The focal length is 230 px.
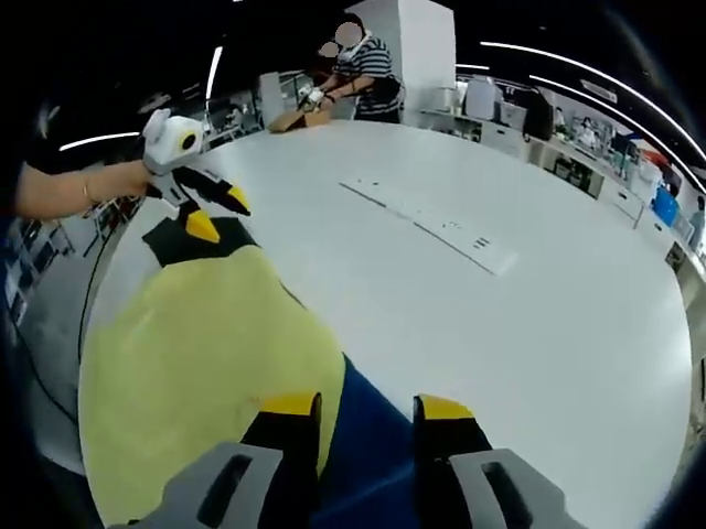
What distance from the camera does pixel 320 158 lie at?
0.51 meters

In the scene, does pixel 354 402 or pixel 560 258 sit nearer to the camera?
pixel 354 402

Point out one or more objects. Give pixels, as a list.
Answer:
- striped shirt (376,60)

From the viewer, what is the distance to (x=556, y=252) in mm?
230

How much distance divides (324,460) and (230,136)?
5.75 metres

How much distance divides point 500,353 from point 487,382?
28mm

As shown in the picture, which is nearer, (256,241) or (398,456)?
(398,456)

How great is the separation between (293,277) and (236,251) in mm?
78

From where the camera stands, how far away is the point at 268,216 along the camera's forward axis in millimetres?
319

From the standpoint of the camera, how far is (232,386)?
0.432ft

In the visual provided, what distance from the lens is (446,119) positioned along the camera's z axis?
207.5 centimetres

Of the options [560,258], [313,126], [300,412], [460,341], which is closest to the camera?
[300,412]

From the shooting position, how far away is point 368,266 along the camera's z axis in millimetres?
228

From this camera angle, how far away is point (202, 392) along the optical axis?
0.13 meters

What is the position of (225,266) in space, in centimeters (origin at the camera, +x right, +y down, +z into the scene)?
(-14.4, -2.0, 21.5)

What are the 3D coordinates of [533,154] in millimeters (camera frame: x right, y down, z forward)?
(1640, -1252, 1539)

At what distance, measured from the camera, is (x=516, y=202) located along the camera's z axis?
1.055 feet

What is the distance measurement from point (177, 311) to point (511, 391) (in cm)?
30.2
